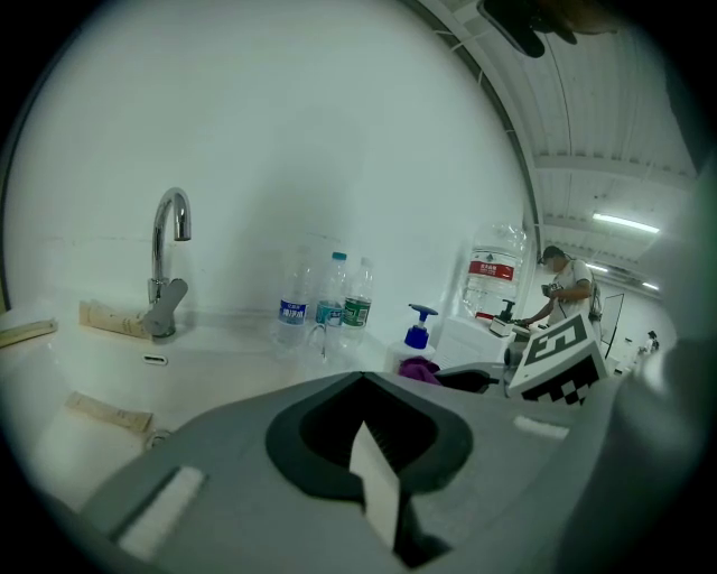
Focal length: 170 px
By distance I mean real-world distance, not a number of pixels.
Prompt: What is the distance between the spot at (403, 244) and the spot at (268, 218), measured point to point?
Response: 42.2 centimetres

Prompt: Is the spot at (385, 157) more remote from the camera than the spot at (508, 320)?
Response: No

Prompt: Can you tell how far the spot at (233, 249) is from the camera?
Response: 30.7 centimetres

